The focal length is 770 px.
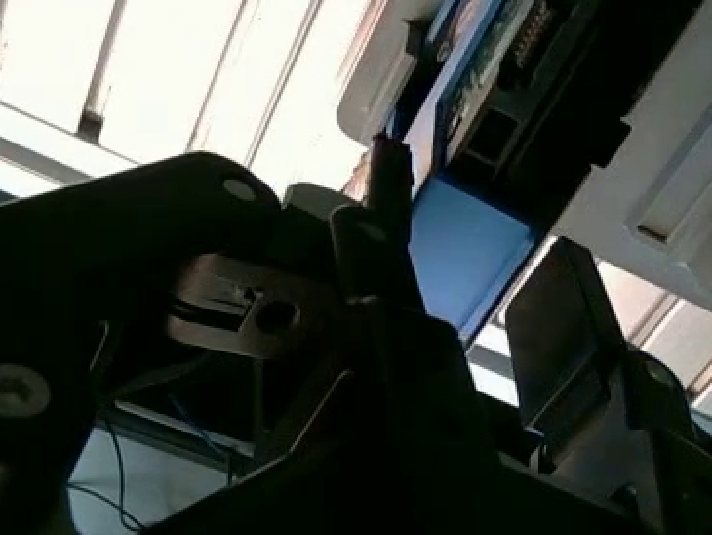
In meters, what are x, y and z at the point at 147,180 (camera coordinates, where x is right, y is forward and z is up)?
(-0.027, 0.103, 0.011)

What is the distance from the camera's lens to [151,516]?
4.592 ft

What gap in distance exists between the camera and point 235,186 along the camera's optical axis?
10.9cm

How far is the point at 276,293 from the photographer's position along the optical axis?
0.105 m

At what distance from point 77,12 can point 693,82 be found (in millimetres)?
216

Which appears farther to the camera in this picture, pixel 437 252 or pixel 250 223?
pixel 437 252

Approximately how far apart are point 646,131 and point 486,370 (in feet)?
0.413

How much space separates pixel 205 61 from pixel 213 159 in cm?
18.4

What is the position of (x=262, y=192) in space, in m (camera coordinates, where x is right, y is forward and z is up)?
(-0.013, 0.111, 0.011)

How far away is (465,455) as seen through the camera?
76 millimetres

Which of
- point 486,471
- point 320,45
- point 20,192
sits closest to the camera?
point 486,471

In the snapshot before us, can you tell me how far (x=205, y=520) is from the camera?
6.8cm

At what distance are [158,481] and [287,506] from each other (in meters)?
1.378

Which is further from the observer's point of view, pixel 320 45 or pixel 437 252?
pixel 320 45

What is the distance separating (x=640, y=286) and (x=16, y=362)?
0.927ft

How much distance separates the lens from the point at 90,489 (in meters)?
1.385

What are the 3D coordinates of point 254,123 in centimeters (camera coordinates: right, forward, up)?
(-3.7, 29.5, 5.4)

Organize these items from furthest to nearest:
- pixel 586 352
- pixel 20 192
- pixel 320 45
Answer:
1. pixel 20 192
2. pixel 320 45
3. pixel 586 352

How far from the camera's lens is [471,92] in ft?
0.447

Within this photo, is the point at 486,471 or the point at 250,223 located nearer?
the point at 486,471

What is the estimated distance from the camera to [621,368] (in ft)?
0.372

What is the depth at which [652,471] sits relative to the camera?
87 millimetres

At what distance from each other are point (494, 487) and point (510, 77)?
2.88 inches
